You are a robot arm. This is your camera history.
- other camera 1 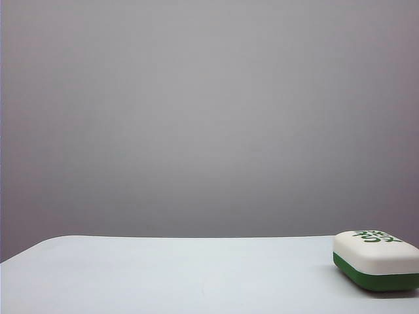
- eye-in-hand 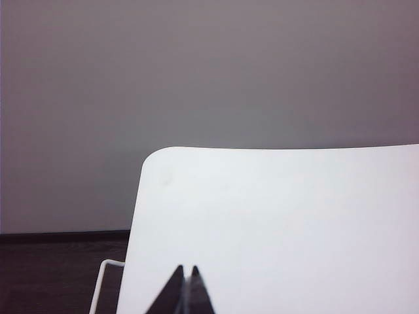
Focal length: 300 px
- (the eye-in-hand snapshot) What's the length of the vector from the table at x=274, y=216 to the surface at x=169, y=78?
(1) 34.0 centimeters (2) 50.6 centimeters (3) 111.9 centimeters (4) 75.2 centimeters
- (2) 50.6 centimeters
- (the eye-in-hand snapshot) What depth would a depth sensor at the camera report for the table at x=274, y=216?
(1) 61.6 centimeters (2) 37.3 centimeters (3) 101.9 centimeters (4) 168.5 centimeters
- (2) 37.3 centimeters
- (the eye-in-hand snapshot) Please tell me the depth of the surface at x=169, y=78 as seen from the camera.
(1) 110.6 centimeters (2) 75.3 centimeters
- (2) 75.3 centimeters
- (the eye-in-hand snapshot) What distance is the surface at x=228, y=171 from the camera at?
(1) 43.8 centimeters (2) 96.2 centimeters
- (1) 43.8 centimeters
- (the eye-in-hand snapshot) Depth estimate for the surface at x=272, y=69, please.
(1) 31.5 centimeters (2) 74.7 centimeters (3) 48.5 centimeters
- (2) 74.7 centimeters
